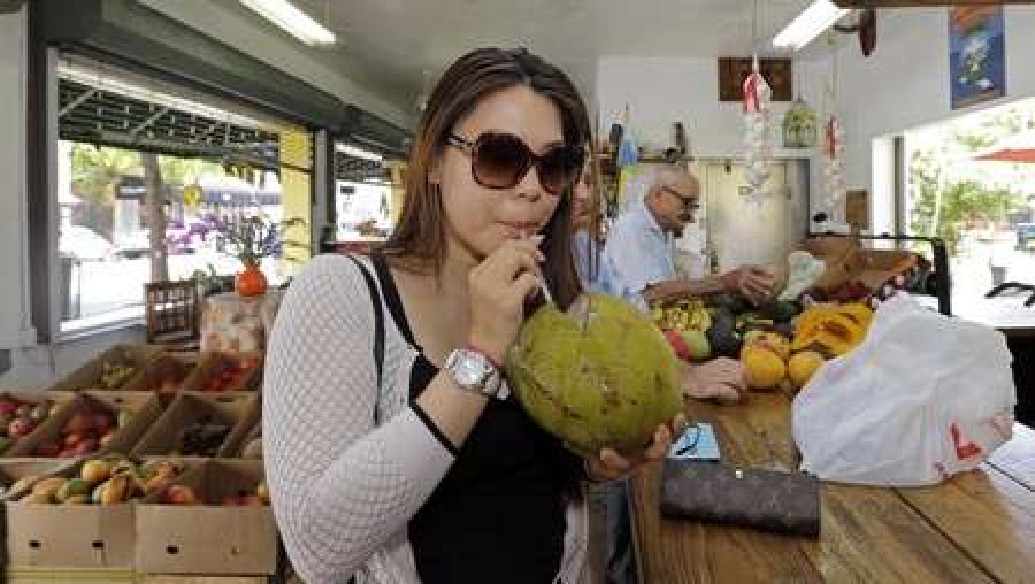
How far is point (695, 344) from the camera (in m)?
2.163
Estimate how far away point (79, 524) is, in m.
1.855
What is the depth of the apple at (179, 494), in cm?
192.0
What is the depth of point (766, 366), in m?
1.928
